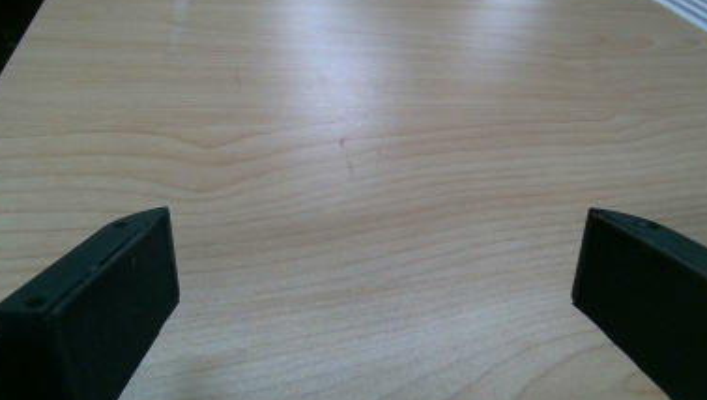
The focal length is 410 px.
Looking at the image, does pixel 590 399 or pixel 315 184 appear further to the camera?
pixel 315 184

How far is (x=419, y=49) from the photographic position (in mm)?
254

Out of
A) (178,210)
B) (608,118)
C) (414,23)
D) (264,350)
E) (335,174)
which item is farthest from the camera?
(414,23)

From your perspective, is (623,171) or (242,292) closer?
(242,292)

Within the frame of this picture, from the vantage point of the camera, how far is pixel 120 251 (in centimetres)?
7.1

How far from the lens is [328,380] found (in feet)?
0.378

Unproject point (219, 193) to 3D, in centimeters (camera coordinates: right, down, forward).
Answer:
(-5.1, -0.2, 15.4)

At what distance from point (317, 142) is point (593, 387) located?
134 millimetres

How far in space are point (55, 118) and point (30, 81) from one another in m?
0.033

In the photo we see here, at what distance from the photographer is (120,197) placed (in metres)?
0.145

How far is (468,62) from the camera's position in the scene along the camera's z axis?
252 mm

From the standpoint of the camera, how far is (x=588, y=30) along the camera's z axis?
315 mm

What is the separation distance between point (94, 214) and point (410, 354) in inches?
4.61

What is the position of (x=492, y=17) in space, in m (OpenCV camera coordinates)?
(0.104, -0.136, 0.305)

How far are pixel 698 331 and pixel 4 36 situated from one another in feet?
5.324

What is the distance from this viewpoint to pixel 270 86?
20.4 centimetres

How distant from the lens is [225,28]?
0.236 m

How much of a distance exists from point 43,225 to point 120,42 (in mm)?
123

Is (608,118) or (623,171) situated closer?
(623,171)

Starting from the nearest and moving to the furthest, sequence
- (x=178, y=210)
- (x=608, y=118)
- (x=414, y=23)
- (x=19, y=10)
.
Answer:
(x=178, y=210) → (x=608, y=118) → (x=414, y=23) → (x=19, y=10)

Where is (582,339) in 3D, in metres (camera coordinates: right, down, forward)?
(0.076, 0.046, 0.137)

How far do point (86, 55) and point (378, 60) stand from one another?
0.507 ft

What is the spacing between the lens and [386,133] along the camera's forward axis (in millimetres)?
193
